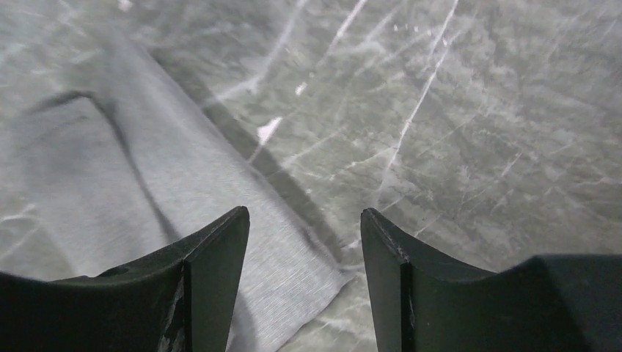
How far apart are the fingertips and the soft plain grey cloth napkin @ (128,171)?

The separation between the fingertips and the soft plain grey cloth napkin @ (128,171) measures 0.173 meters.

